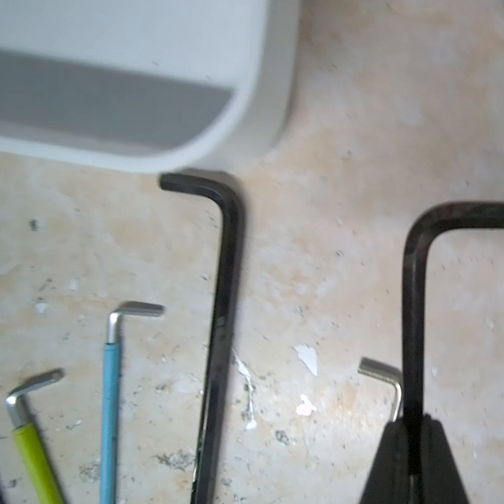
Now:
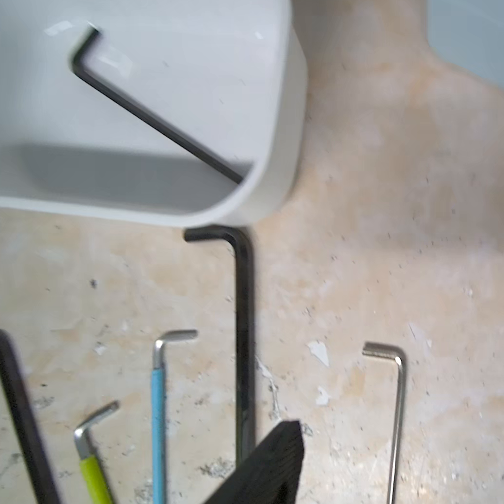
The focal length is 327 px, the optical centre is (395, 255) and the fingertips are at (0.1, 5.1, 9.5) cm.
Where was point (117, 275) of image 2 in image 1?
[64, 221]
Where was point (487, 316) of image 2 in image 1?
out of view
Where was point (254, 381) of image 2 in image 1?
[228, 377]
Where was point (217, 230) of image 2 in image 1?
[202, 184]
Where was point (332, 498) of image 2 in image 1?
out of view
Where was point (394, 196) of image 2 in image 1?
[424, 193]
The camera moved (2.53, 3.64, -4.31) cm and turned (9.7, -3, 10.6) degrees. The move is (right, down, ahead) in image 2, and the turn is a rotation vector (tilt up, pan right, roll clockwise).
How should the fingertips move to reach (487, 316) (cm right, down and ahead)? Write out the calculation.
Match in image 1: out of view, so can't triangulate
Depth by eye: about 23.3 cm
Right of the camera: about 6.5 cm
Down from the camera: about 4.1 cm
Offset = (right, down, depth) - fingertips = (6.5, 4.1, 23.3) - (0.1, 5.1, 9.5) = (6.4, -1.0, 13.8) cm
Would the fingertips close on that exact spot? no
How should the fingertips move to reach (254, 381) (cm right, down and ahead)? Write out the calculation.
Match in image 1: (228, 377)
Lens distortion: small
With the camera's turn undone = (228, 377) rotated by (-9.7, 3, -10.6) degrees = (267, 471)
Parallax in y = 471 - 381 = 90 px
Pixels from centre = 471 - 255 = 216 px
Depth = (focal length * move down - pixels from centre * move ahead) / parallax = (327 * 3.64 - 216 * (-4.31)) / 90 = (1190.28 - (-930.96)) / 90 = 2121.24 / 90 = 23.6 cm
Right of the camera: about -10.2 cm
Down from the camera: about 8.5 cm
Offset = (right, down, depth) - fingertips = (-10.2, 8.5, 23.6) - (0.1, 5.1, 9.5) = (-10.3, 3.4, 14.1) cm
Would the fingertips close on that exact spot? no
